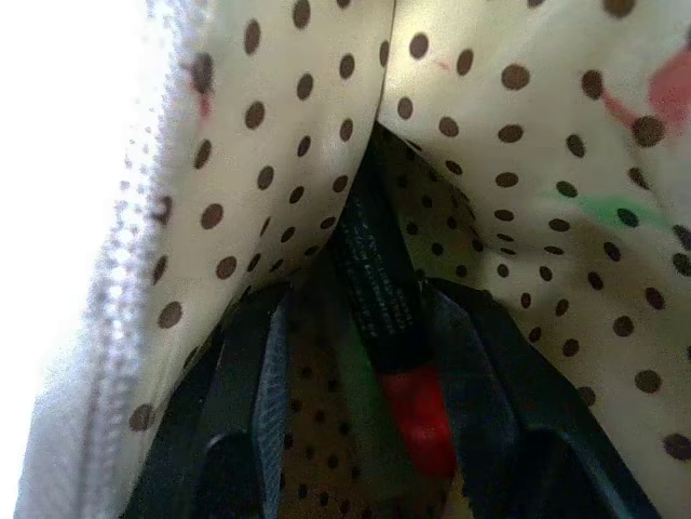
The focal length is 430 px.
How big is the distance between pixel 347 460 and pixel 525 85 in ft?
0.345

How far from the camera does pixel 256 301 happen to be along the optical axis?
3.27 inches

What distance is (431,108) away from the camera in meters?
0.079

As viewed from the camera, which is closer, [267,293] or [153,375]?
[153,375]

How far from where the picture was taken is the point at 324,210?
95 mm

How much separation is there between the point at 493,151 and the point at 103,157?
0.206 feet

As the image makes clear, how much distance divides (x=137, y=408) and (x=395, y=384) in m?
0.062

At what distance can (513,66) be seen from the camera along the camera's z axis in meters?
0.066

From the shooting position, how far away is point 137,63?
5.4cm

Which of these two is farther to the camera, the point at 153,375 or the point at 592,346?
the point at 592,346

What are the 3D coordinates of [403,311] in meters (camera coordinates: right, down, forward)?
(0.015, 0.012, 0.102)

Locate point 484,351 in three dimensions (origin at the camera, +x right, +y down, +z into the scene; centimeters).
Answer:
(2.4, 1.5, 6.9)

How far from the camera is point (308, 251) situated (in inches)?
4.01

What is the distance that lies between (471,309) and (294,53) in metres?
0.052

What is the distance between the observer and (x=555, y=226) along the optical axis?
0.275ft

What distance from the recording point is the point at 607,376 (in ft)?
0.269

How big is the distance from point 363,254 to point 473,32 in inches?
2.03

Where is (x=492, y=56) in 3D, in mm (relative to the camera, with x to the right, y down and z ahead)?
(25, -33, 68)

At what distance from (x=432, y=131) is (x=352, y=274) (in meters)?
0.038

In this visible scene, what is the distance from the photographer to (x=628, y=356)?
79 mm

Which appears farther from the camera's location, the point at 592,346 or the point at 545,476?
the point at 592,346
